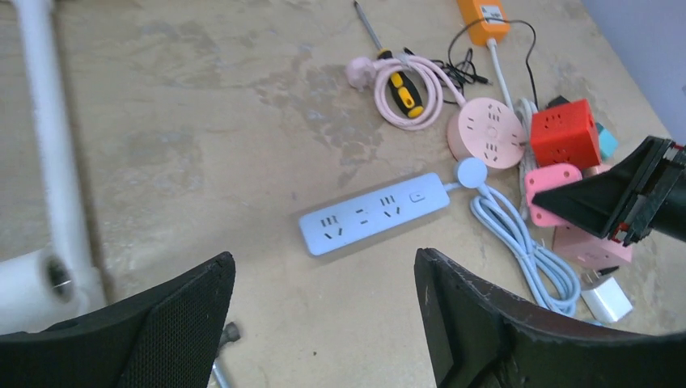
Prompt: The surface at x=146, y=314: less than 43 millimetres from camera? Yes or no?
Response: no

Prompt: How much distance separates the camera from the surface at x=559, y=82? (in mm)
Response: Approximately 549 millimetres.

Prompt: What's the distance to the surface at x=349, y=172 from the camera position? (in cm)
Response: 41.2 centimetres from the camera.

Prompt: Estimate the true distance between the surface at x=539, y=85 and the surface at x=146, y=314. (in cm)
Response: That's roughly 60.6 centimetres.

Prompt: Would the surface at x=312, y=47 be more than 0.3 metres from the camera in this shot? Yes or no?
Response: yes

